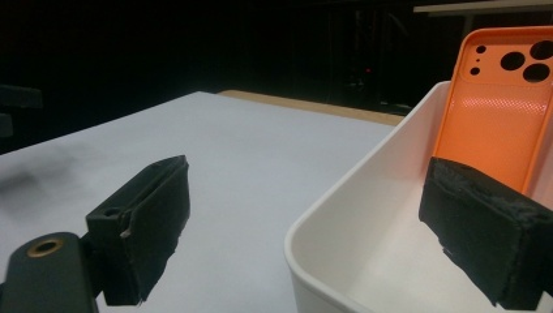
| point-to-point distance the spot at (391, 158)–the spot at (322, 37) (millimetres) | 1390 |
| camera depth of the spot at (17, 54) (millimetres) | 834 |
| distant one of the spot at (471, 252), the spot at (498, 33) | spot at (498, 33) |
